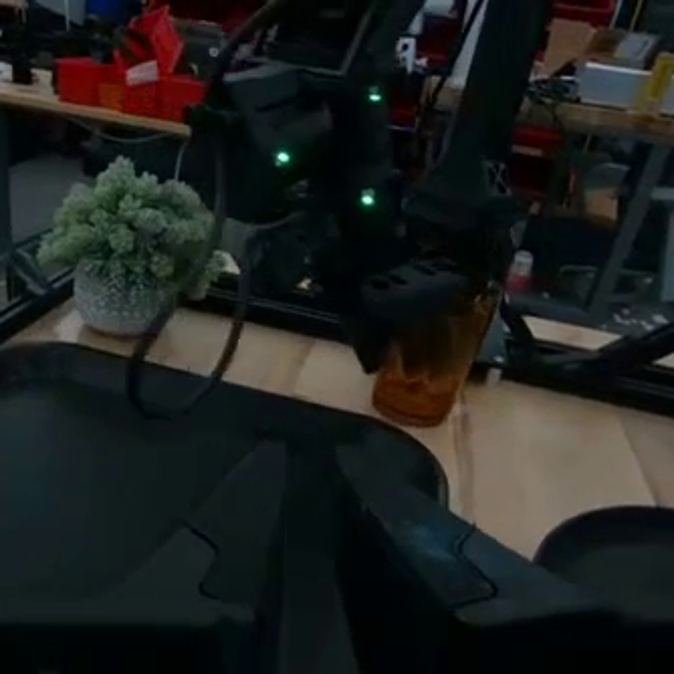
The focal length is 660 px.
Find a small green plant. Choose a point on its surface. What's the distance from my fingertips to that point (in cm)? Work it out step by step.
Where the fingertips would meet: pixel (319, 484), depth ≈ 11.0 cm
Small green plant: pixel (130, 225), depth ≈ 53.6 cm
Forward = object depth - fingertip depth = 53.6 - 11.0 = 42.6 cm
Right of the fingertips ≈ -11.6 cm
Down from the fingertips ≈ -13.8 cm
Straight-line distance = sqrt(forward^2 + right^2 + down^2) = sqrt(42.6^2 + (-11.6)^2 + (-13.8)^2) = 46.3 cm
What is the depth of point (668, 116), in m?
1.763
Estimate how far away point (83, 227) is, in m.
0.538
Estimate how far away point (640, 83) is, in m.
1.758
